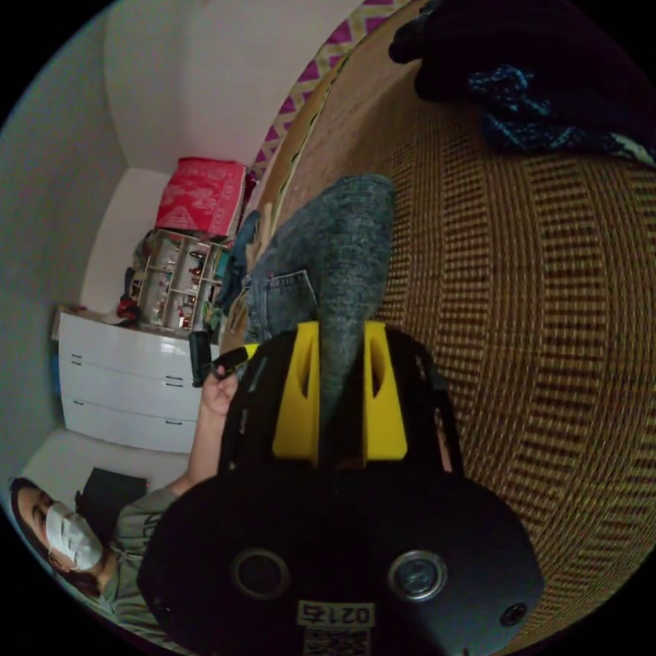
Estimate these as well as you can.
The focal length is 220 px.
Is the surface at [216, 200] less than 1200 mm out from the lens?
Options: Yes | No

No

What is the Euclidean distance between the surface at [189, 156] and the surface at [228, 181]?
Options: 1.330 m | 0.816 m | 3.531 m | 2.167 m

0.816 m

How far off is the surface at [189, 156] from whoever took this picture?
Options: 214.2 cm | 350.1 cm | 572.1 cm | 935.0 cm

214.2 cm

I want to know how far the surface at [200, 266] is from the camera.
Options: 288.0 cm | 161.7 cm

288.0 cm

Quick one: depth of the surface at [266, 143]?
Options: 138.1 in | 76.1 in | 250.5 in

76.1 in

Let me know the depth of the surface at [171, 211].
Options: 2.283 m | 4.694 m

2.283 m

